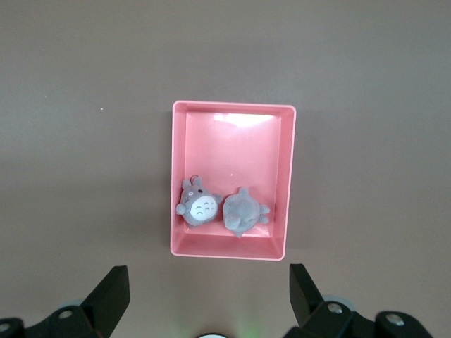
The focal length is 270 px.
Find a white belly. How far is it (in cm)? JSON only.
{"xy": [200, 206], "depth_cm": 59.3}
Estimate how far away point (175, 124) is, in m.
0.548
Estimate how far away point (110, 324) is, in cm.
12.4
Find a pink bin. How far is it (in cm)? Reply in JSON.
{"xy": [233, 249], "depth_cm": 60.9}
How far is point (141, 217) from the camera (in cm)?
67.5
